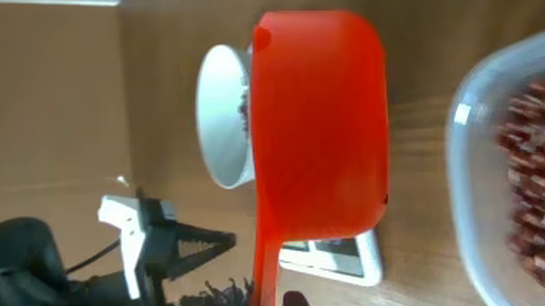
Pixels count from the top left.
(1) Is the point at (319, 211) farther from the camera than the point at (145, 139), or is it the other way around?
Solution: point at (145, 139)
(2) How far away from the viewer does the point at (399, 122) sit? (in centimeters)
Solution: 35.5
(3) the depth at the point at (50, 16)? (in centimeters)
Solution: 109.7
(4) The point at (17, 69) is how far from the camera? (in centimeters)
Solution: 106.5
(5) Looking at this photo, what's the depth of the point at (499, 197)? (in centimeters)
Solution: 21.8
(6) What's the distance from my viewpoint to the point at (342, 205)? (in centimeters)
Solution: 8.6
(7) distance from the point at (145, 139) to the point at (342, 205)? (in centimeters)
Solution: 100.0
